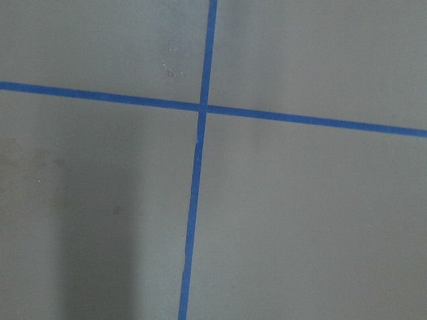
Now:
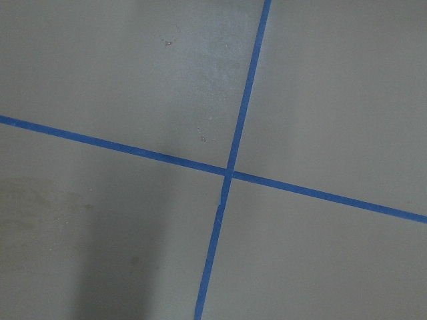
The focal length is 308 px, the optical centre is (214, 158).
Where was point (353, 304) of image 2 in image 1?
[343, 224]
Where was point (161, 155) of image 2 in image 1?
[126, 97]
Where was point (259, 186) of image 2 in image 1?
[237, 118]
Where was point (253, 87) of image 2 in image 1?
[219, 8]
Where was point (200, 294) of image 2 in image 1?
[188, 233]
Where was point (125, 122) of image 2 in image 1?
[81, 65]
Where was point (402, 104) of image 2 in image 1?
[384, 9]
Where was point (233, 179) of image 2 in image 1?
[208, 114]
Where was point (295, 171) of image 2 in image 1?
[273, 97]
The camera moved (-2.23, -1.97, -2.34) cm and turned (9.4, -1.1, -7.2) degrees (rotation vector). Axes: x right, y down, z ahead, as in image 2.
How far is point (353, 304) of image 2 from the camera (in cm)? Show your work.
In image 1: (343, 224)
Lens distortion: small
With the camera's turn undone = (343, 224) rotated by (-9.4, 1.1, 7.2) degrees = (344, 297)
Shift in x = 344 - 353 = -9 px, too small to triangulate
Depth: about 40.4 cm
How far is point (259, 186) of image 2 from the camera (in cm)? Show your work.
In image 1: (237, 118)
Lens distortion: small
With the camera's turn undone = (237, 118) rotated by (-9.4, 1.1, 7.2) degrees = (244, 172)
Shift in x = 244 - 259 = -15 px
Pixels from centre = 244 - 214 = 30 px
Depth = (focal length * move right - pixels from centre * move ahead) / shift = (308 * (-2.23) - 30 * (-2.34)) / (-15) = (-686.84 - (-70.2)) / (-15) = -616.64 / (-15) = 41.1 cm
